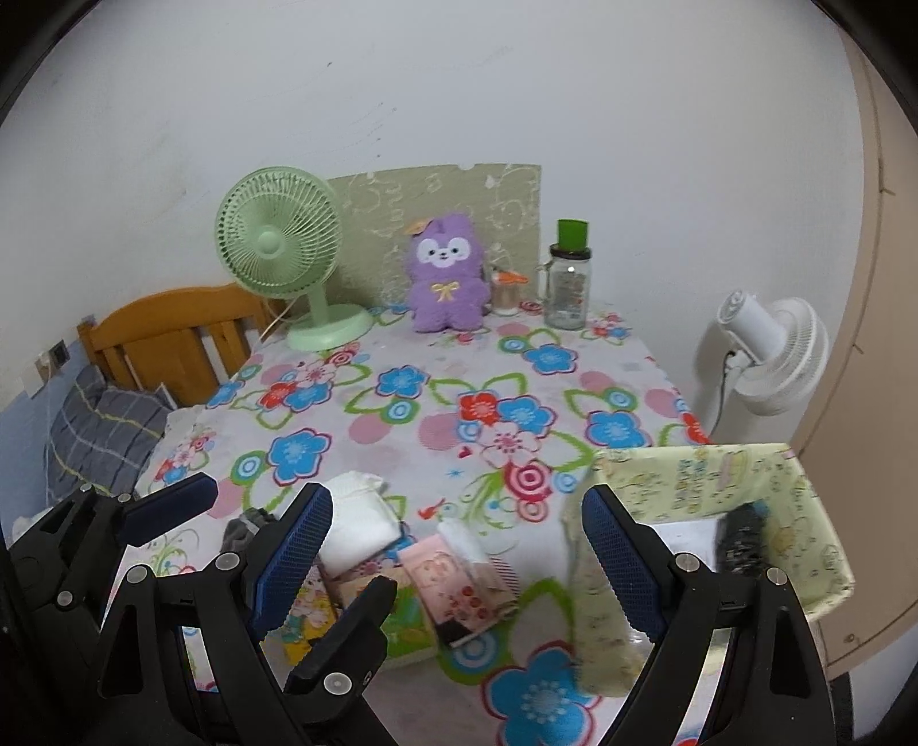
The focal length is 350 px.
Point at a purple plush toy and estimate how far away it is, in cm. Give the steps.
Location: (445, 276)
Edges: (409, 274), (482, 271)
Apparent span = sqrt((482 - 409)**2 + (274 - 271)**2) = 73 px
Actual span ~ 12.7 cm
Depth = focal length * actual span / apparent span = 350 * 12.7 / 73 = 60.9 cm
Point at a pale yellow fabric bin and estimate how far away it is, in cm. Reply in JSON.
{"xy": [706, 509], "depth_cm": 23.8}
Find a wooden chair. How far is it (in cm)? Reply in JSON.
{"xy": [172, 339], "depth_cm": 73.4}
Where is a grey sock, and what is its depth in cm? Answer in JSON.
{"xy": [247, 525], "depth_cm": 25.3}
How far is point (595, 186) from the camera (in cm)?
55.7
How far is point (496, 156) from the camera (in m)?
0.542
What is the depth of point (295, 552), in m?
0.082
